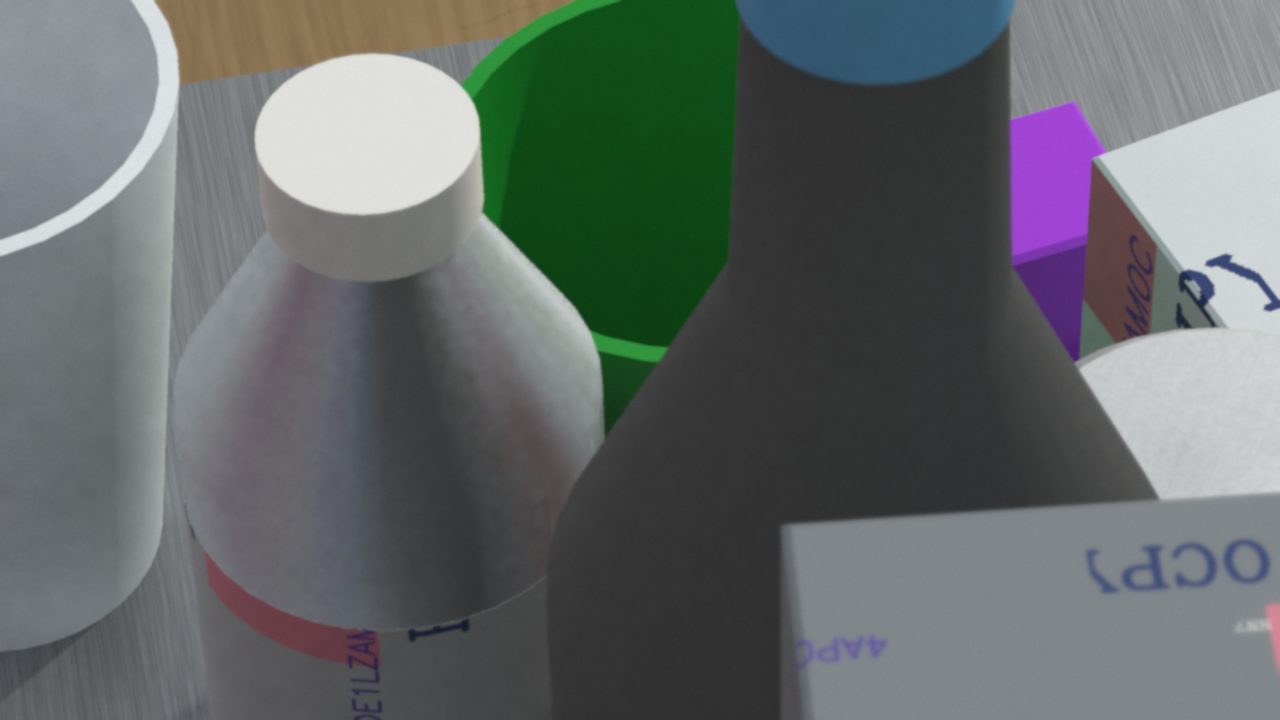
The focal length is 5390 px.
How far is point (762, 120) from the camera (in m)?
0.57
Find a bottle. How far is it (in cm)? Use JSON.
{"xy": [379, 421], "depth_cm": 73.0}
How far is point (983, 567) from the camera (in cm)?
49.4
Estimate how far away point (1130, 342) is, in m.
0.75
